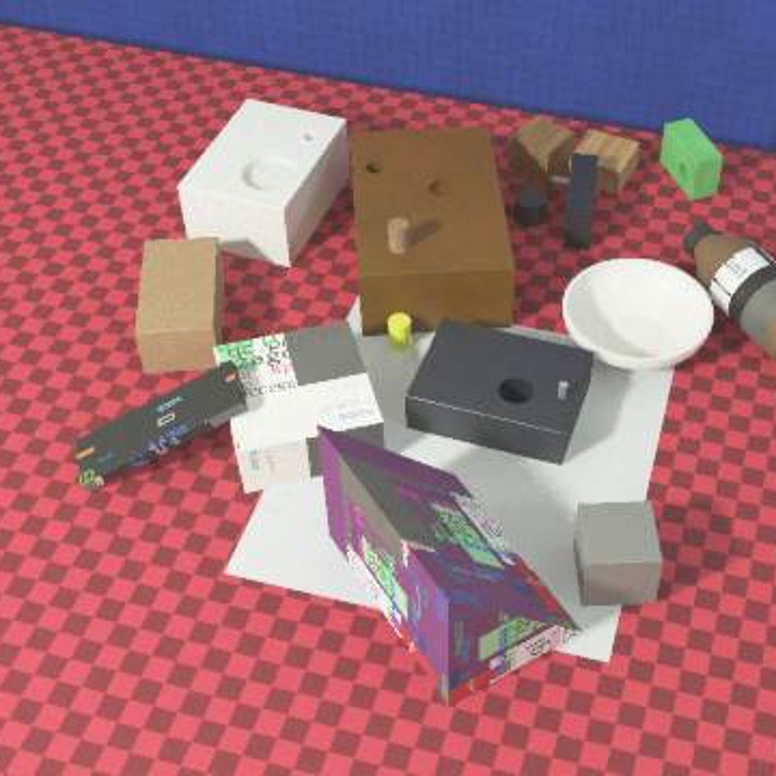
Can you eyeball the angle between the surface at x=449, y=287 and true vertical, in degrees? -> 0
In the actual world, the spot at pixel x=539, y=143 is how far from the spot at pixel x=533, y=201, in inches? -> 2.4
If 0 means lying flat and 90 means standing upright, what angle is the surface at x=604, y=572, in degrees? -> 88
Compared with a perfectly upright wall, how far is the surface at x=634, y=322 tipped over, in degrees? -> 87
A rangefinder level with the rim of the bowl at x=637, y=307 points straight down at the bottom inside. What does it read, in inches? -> 1.2
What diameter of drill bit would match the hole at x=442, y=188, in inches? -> 0.9
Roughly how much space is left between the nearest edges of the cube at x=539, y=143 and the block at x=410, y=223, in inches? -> 0.9
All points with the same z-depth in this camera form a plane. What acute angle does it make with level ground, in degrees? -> 44
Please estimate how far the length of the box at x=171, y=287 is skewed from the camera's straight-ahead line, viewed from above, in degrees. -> 1
